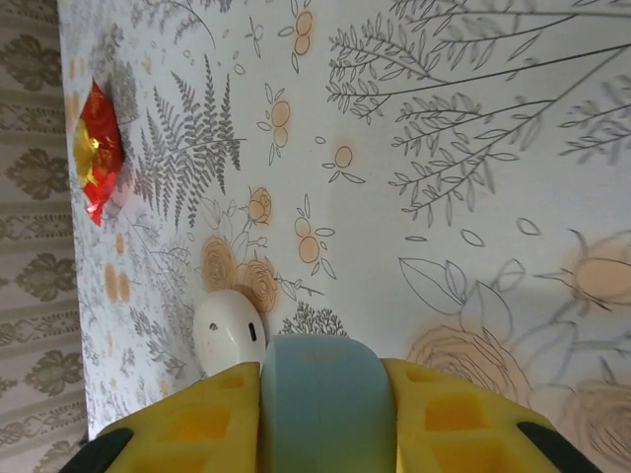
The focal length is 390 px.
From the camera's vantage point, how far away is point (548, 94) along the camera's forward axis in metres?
0.095

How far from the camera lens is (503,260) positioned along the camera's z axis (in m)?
0.107

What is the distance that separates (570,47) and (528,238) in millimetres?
47

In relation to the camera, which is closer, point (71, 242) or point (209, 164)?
point (209, 164)

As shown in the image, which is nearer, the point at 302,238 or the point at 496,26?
the point at 496,26

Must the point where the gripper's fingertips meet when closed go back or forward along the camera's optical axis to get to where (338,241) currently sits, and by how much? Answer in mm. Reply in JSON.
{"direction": "forward", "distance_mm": 58}

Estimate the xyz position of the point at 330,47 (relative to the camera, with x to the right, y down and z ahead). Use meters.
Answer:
(0.005, -0.072, 0.146)

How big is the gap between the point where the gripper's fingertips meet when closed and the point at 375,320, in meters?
0.052

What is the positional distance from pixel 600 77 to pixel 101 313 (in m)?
0.461

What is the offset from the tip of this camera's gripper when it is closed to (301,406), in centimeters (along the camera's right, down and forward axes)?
(-0.4, -0.4, -2.3)

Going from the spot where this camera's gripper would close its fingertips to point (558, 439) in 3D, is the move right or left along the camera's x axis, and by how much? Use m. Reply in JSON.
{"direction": "right", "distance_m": 0.036}

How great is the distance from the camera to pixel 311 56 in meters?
0.154

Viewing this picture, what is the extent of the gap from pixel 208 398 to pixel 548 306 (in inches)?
3.39

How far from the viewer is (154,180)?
10.96 inches

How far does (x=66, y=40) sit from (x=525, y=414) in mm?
539

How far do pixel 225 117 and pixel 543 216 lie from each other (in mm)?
160

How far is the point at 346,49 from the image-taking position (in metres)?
0.140

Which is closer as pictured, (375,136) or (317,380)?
(317,380)

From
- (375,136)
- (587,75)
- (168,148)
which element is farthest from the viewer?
(168,148)

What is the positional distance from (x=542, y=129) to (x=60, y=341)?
0.650m

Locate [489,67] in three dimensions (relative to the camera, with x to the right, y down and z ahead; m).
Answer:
(0.047, -0.046, 0.105)

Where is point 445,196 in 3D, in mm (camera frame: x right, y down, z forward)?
(39, -12, 118)

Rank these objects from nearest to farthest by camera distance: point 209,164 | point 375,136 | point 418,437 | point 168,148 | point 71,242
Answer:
point 418,437
point 375,136
point 209,164
point 168,148
point 71,242

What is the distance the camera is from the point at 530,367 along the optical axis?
10.4cm

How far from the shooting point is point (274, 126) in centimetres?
17.4

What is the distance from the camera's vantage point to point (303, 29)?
0.156 meters

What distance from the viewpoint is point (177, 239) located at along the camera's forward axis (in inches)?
10.15
